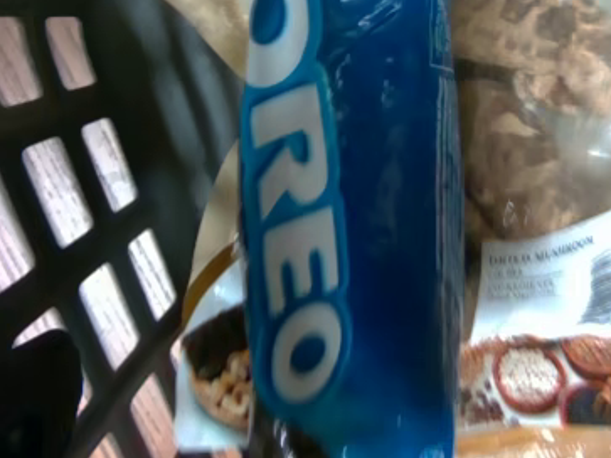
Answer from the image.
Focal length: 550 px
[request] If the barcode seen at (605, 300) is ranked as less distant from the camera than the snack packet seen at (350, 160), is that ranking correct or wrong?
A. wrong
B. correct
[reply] A
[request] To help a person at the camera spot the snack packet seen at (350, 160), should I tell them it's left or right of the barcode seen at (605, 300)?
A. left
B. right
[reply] A
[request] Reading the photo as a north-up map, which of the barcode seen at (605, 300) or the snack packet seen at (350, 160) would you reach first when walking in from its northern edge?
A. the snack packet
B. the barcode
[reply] A
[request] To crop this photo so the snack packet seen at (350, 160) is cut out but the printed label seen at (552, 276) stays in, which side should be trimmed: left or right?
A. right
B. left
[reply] B
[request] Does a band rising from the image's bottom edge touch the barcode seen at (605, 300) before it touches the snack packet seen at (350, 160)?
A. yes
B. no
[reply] A
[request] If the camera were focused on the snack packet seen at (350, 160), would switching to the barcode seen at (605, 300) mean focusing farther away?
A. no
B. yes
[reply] B
